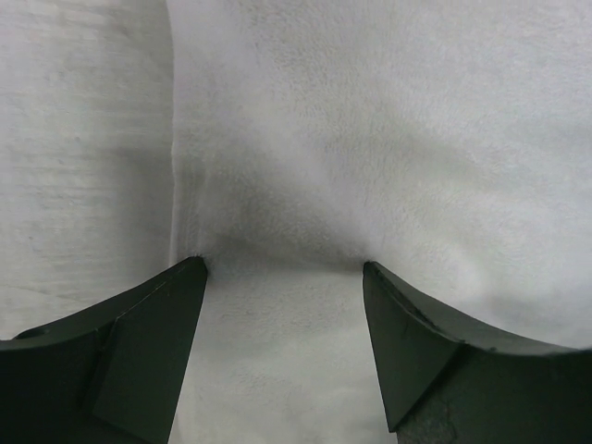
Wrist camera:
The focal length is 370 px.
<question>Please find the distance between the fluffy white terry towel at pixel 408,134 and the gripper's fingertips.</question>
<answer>0.072 meters</answer>
